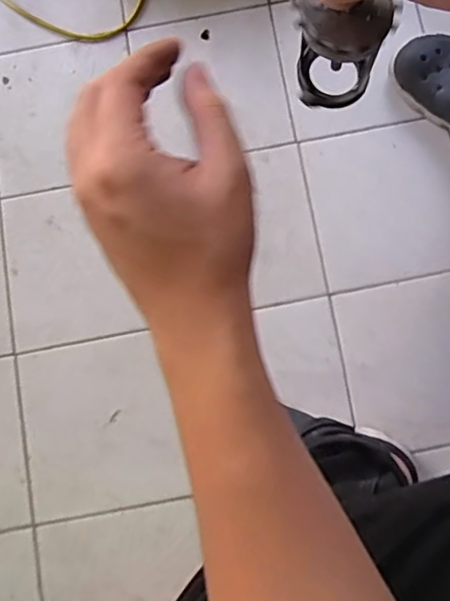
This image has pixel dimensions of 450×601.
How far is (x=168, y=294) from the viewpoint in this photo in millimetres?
257

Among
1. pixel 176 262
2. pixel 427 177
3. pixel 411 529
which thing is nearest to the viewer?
pixel 176 262

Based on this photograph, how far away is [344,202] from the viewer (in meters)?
0.734

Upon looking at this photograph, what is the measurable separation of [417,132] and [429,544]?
524mm

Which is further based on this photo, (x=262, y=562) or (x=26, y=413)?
(x=26, y=413)

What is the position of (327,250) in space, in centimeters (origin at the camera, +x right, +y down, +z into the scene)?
(13.2, -6.7, 74.5)

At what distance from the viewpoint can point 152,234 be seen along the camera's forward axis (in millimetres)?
246

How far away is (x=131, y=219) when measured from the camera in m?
0.245

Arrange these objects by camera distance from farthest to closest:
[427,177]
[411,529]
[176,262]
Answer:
1. [427,177]
2. [411,529]
3. [176,262]

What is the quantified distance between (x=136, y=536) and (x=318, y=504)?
556mm

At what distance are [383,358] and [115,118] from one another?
59.3 cm

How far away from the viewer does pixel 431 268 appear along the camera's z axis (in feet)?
2.417

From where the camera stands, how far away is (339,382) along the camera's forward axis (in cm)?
76.2

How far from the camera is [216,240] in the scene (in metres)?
0.247

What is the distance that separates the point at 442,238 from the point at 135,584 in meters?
0.544

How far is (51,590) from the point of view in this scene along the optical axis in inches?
31.61

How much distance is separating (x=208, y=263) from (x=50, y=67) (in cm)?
65.8

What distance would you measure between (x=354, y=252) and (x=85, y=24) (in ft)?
1.565

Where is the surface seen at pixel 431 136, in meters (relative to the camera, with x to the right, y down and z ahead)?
(0.270, -0.213, 0.724)

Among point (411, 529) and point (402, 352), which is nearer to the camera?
point (411, 529)

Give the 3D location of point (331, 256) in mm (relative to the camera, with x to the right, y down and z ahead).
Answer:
(136, -59, 746)

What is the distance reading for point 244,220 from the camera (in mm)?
253

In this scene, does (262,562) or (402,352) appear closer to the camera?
(262,562)
